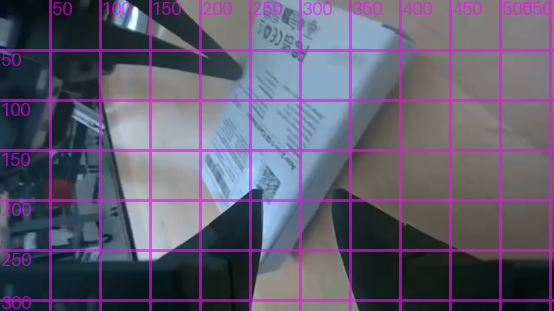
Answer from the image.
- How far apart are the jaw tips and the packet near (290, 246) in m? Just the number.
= 0.031
